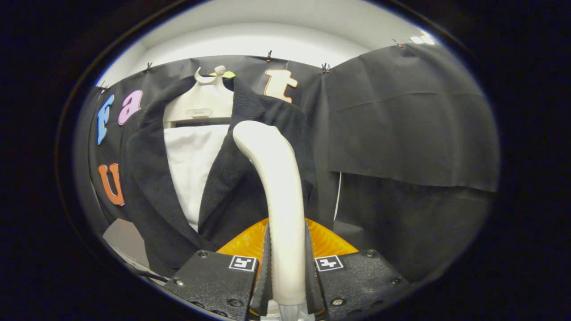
Question: Figure out whether the steamer near 276,178 or the dark jacket near 232,187 is nearer the camera.
Answer: the steamer

Question: How far do you reckon the steamer near 276,178 is from the white shirt near 192,165 (cm)? No need to be exact.
Answer: 14 centimetres

Question: From where this photo was taken, how far away is pixel 329,216 (cm)? No need to be exact.
Answer: 85 centimetres

Question: Range to the white shirt near 192,165 (cm)? No need to be exact.
Answer: 17 centimetres

Question: Which one is more distant from the lens: pixel 405,175 or pixel 212,195?
Answer: pixel 405,175

Question: Find the difference in distance from the camera, pixel 370,86 versus pixel 194,224. Give it in cm. No need to be exact.
Answer: 30 centimetres

Question: Pixel 400,170 and pixel 350,65: which of them is farther from the lens?
Answer: pixel 350,65

